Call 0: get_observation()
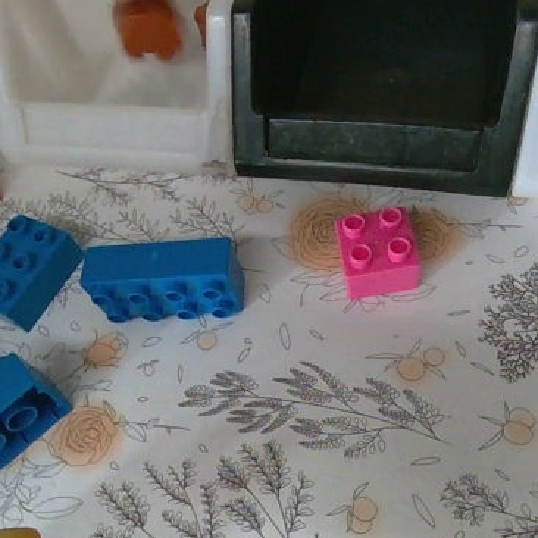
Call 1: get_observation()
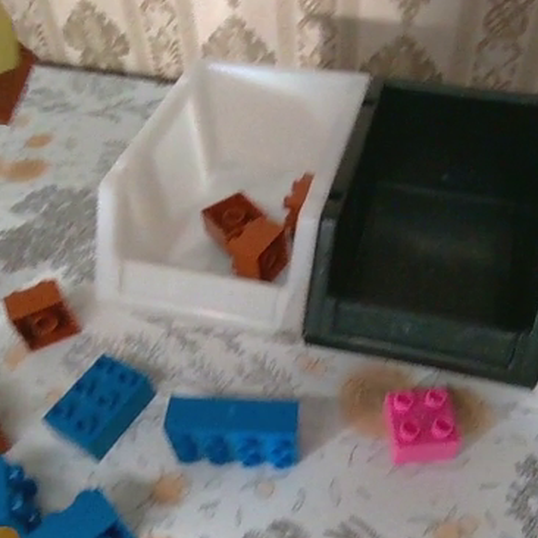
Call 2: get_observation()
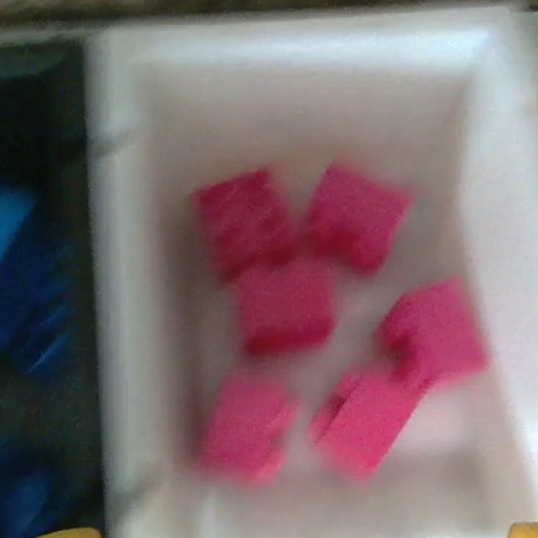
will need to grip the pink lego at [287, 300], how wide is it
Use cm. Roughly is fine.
3 cm
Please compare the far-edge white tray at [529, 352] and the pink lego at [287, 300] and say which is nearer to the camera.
The far-edge white tray
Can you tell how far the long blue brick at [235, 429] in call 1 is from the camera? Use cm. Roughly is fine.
27 cm
